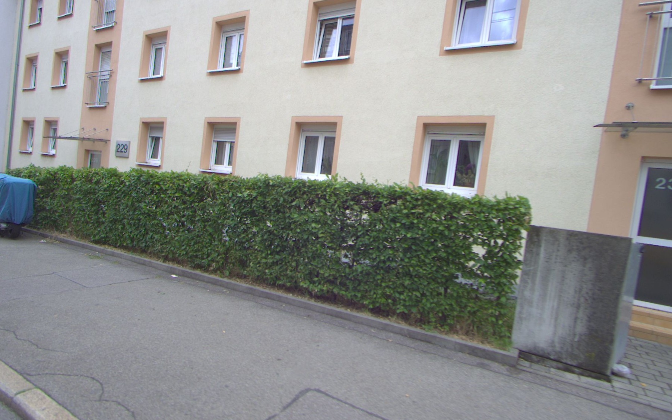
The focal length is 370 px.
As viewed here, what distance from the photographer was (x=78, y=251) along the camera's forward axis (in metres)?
7.52

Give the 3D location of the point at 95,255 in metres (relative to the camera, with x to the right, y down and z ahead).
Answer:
(-4.81, 0.88, 7.26)

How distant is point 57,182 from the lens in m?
8.90

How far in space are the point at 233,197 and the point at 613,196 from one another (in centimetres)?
576

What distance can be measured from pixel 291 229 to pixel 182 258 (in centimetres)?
255

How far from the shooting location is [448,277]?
4.06m

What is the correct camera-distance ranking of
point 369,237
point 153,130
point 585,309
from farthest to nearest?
point 153,130
point 369,237
point 585,309

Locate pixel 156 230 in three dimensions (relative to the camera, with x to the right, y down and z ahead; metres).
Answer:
(-3.24, 0.35, 6.58)

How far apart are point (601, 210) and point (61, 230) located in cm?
1084

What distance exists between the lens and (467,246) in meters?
3.94

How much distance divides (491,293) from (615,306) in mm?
1041

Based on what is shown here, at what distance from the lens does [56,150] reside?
46.8 ft

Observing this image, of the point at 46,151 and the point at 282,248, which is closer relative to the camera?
the point at 282,248

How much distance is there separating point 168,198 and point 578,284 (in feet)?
20.0

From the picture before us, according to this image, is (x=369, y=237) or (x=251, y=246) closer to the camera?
(x=369, y=237)

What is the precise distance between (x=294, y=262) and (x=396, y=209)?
1649mm

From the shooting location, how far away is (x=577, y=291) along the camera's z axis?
139 inches

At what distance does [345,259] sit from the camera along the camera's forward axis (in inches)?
197

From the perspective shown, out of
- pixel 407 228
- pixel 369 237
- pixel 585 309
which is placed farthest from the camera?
pixel 369 237

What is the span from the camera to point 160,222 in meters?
6.59

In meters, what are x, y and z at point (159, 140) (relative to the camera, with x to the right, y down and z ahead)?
(-5.49, -2.08, 11.46)

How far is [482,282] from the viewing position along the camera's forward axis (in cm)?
389

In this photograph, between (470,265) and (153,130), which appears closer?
(470,265)
